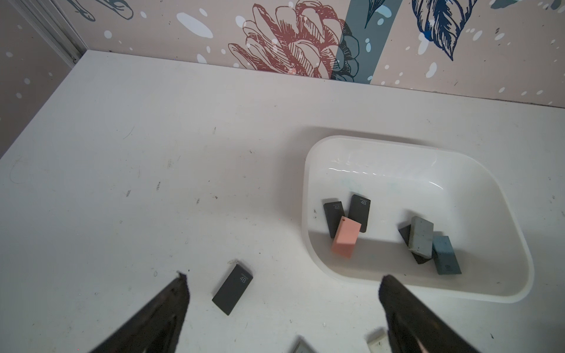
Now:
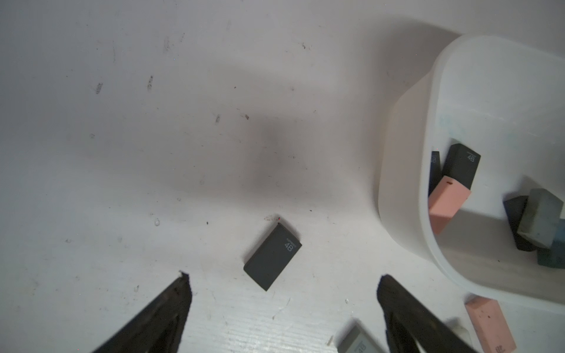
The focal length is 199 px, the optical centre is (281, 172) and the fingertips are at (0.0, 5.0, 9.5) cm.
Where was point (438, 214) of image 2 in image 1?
[343, 242]
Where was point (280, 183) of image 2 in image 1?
[238, 237]
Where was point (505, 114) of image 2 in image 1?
[386, 172]
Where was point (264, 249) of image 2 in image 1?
[226, 283]
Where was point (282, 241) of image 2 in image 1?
[238, 276]
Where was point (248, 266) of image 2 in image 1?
[215, 298]
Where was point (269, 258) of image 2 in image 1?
[229, 289]
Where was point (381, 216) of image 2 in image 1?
[306, 250]
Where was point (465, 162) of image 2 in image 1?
[360, 206]
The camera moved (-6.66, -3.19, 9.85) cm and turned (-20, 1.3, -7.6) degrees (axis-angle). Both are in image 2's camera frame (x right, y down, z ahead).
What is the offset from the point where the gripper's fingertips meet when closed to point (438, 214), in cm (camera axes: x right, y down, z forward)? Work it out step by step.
Match in image 1: (343, 242)
Lens distortion: small
Without the rotation = (343, 242) rotated by (20, -1.3, 7.6) degrees = (330, 176)
Disparity in x = 330 - 438 = -108 px
Pixels from centre = 330 - 281 = 49 px
Depth = (focal length * move right - pixels from centre * move ahead) / disparity = (199 * (-6.66) - 49 * 9.85) / (-108) = (-1325.34 - 482.65) / (-108) = -1807.99 / (-108) = 16.7 cm
Right of the camera: about 13.3 cm
Down from the camera: about 3.3 cm
From the fingertips = (right, down, depth) - fingertips = (13.3, 3.3, 16.7) - (0.0, 5.0, 9.5) = (13.3, -1.7, 7.2) cm
Between the fingers? no
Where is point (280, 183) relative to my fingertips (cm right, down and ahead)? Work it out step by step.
Match in image 1: (238, 237)
Lens distortion: small
Without the rotation = (238, 237) rotated by (20, -1.3, 7.6) degrees = (232, 159)
Disparity in x = 232 - 280 = -48 px
Pixels from centre = 232 - 281 = -49 px
Depth = (focal length * move right - pixels from centre * move ahead) / disparity = (199 * (-6.66) - (-49) * 9.85) / (-48) = (-1325.34 - (-482.65)) / (-48) = -842.69 / (-48) = 17.6 cm
Right of the camera = (x - centre x) * depth / focal length = (280 - 281) * 17.6 / 199 = -0.1 cm
Down from the camera = (y - centre y) * depth / focal length = (183 - 172) * 17.6 / 199 = 1.0 cm
From the fingertips = (right, down, depth) - fingertips = (-0.1, 1.0, 17.6) - (0.0, 5.0, 9.5) = (-0.1, -4.0, 8.1) cm
Between the fingers? no
